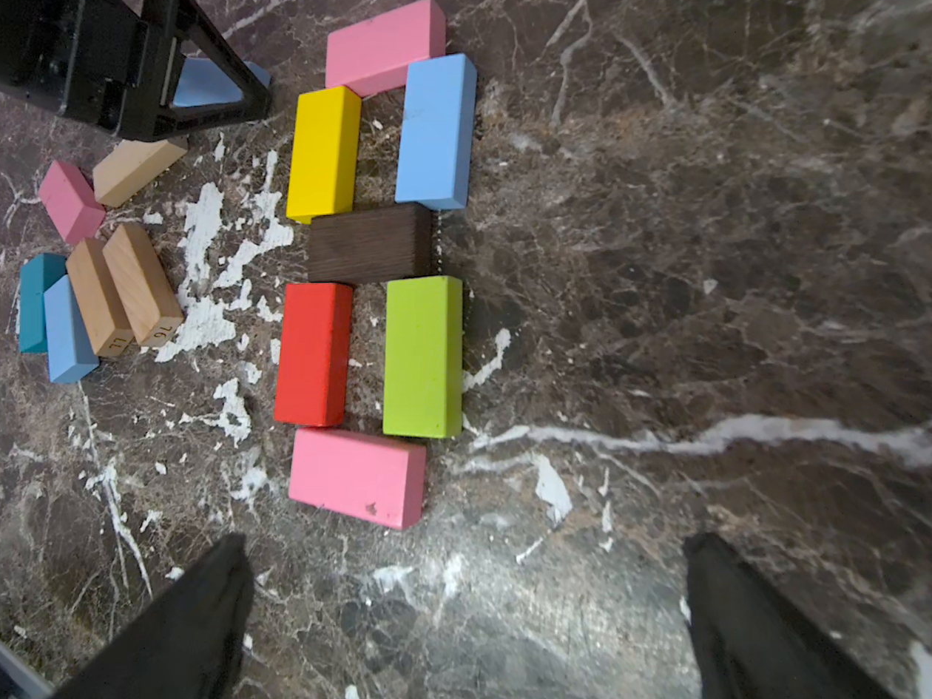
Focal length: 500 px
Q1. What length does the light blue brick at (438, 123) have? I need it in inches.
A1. 2.5 inches.

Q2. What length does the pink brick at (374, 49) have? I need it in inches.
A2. 2.5 inches.

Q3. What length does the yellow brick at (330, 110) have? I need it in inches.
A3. 2.4 inches.

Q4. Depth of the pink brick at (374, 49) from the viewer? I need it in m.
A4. 0.238 metres.

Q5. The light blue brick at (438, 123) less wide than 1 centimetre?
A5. No.

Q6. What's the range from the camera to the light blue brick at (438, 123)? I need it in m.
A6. 0.215 metres.

